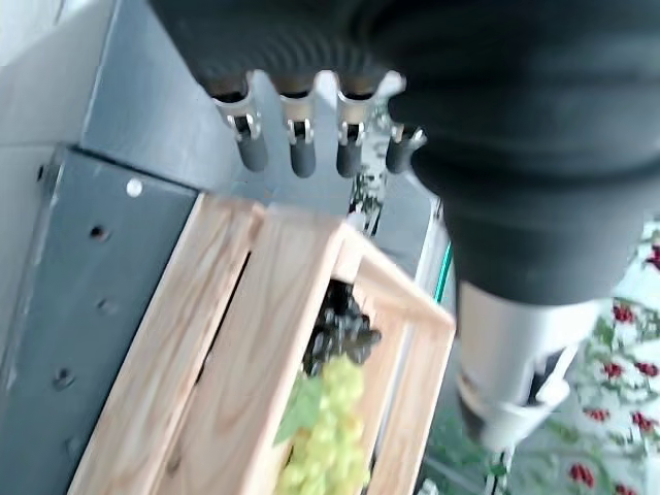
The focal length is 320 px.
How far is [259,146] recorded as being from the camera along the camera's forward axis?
0.15 metres

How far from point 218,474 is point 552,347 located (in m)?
0.16

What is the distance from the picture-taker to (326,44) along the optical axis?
0.221 feet

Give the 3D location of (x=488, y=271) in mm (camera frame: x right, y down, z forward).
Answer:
(33, 1, 70)

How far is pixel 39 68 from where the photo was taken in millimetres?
181

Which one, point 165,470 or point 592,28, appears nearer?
point 592,28

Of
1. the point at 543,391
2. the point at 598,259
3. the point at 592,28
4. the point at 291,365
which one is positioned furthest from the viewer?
the point at 291,365

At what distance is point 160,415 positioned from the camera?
0.18m

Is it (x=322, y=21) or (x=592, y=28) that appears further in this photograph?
(x=322, y=21)

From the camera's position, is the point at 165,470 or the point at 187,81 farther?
the point at 187,81

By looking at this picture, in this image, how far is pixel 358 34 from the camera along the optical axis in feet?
0.20

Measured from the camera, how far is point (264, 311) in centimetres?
17.9

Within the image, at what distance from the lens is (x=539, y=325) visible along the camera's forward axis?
0.231 feet

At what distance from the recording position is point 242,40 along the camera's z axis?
0.07 metres

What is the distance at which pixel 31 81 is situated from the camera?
0.18 metres

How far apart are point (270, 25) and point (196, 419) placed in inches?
7.36

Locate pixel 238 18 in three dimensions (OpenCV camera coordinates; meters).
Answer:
(-0.020, -0.051, 0.066)

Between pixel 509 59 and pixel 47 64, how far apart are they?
0.24 metres

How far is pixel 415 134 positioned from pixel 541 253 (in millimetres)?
79

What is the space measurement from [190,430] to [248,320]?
0.222 ft

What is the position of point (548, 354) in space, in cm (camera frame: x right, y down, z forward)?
(4.9, 2.1, 7.6)

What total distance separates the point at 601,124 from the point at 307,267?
0.461ft

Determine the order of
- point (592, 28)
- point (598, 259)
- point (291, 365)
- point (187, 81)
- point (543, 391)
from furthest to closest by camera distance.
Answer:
point (187, 81), point (291, 365), point (543, 391), point (598, 259), point (592, 28)
